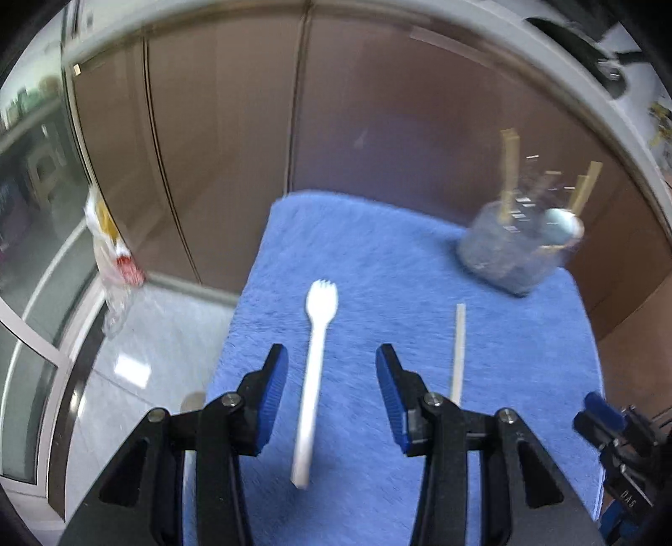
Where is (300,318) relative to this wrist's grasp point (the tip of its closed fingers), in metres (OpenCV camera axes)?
(-0.031, -0.001, 0.117)

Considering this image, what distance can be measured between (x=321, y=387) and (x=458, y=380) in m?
0.139

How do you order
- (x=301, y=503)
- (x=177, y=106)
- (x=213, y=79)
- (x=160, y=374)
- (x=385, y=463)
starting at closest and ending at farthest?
(x=301, y=503)
(x=385, y=463)
(x=213, y=79)
(x=177, y=106)
(x=160, y=374)

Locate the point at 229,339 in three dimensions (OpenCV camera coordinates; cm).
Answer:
(-9.6, 5.3, 22.3)

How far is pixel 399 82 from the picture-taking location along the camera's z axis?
23.2cm

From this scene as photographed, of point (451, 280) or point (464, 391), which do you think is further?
point (451, 280)

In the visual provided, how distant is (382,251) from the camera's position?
316 millimetres

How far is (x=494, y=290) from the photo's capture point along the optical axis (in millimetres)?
310

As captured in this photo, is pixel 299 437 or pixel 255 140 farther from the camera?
pixel 255 140

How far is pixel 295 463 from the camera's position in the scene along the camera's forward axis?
0.548ft

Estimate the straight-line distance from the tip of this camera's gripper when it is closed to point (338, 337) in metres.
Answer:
0.113

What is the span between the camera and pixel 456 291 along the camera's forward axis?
0.297 m

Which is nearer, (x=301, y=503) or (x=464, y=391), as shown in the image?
(x=301, y=503)

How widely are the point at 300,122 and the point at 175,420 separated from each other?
35.0 centimetres

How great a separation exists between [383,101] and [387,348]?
0.967 ft

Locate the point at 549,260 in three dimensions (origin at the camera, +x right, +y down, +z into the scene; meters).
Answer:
(0.284, -0.029, 0.248)

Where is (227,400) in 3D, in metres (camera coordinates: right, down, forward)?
(-0.035, 0.039, 0.074)

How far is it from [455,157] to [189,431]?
38.8 centimetres

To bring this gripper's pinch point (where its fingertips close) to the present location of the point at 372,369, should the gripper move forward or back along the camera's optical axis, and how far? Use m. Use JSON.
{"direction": "forward", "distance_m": 0.097}

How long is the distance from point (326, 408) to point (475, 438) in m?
0.156

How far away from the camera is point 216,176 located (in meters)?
0.384

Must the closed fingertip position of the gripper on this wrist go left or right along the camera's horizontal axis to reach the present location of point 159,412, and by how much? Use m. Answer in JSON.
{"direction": "left", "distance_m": 0.058}

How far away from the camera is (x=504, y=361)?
24.7 cm

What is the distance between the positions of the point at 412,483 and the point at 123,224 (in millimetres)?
796

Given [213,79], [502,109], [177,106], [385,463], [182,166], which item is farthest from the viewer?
[182,166]

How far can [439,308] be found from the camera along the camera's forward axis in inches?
10.98

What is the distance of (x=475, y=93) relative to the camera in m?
0.215
